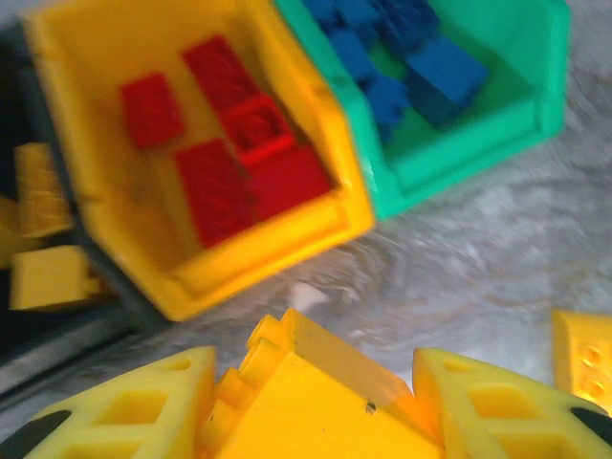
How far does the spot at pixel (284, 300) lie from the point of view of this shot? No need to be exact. Roughly 23 centimeters.
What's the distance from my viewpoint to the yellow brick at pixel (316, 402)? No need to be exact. Roughly 7 centimeters.
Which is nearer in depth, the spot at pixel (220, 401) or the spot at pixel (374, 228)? The spot at pixel (220, 401).
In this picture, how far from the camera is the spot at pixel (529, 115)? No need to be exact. Roughly 20 centimeters.
